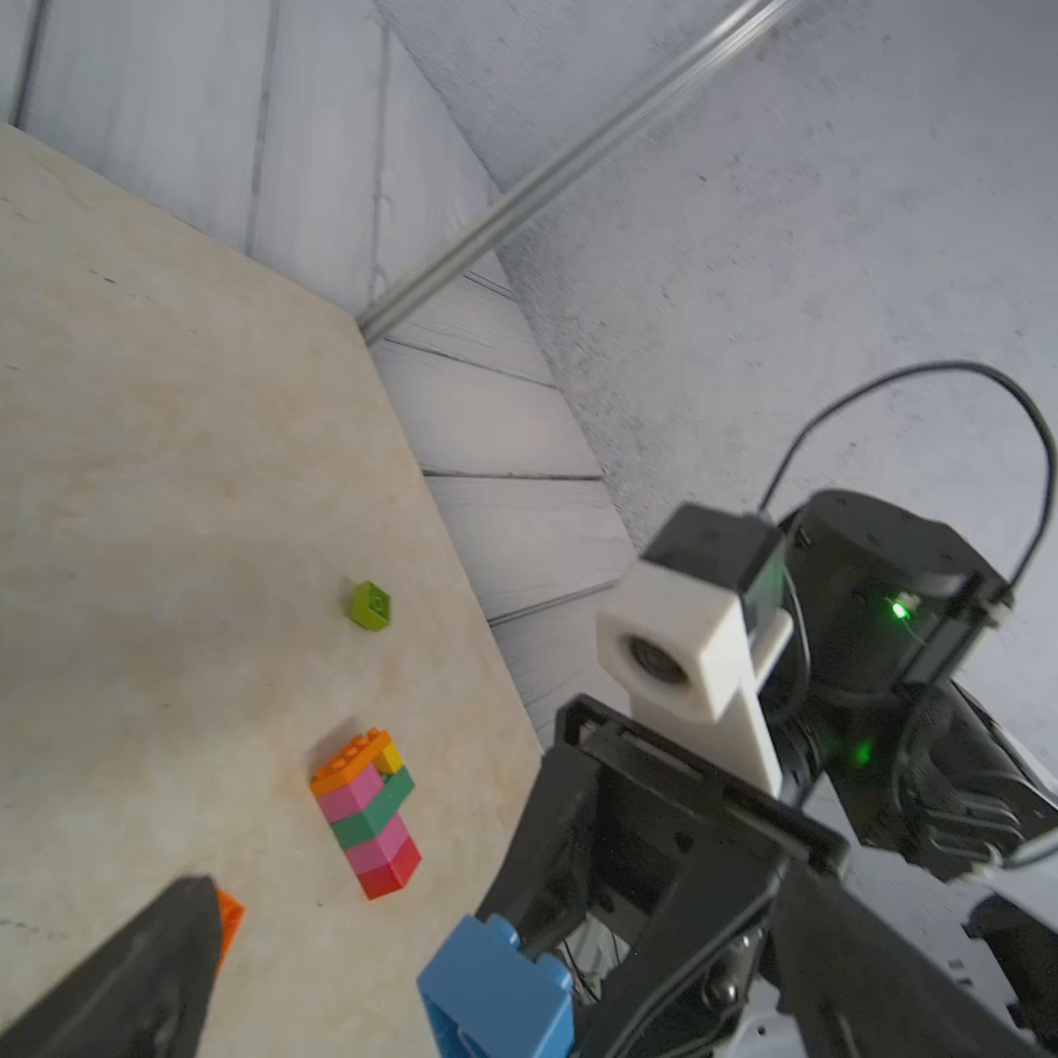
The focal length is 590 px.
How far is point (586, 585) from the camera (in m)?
0.766
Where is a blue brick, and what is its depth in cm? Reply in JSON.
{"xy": [497, 1000], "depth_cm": 13.3}
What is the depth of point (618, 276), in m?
0.765
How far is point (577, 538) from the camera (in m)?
0.767
